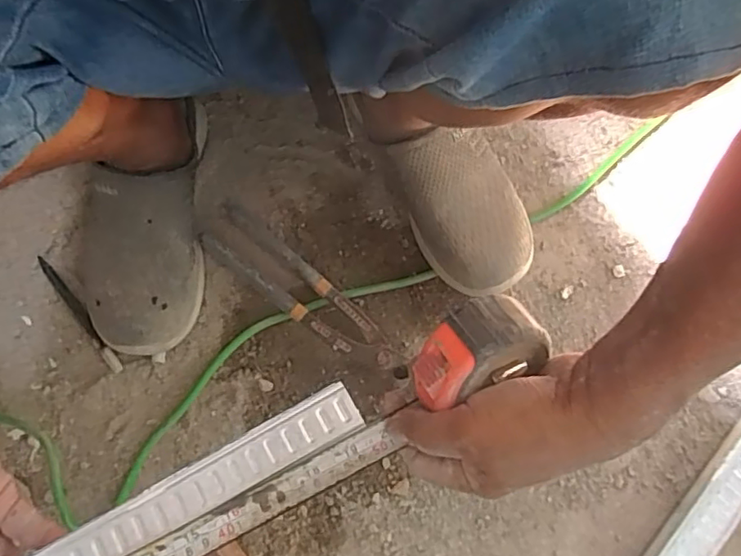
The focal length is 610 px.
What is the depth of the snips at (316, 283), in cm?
53.5
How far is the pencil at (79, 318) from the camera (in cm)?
53.2
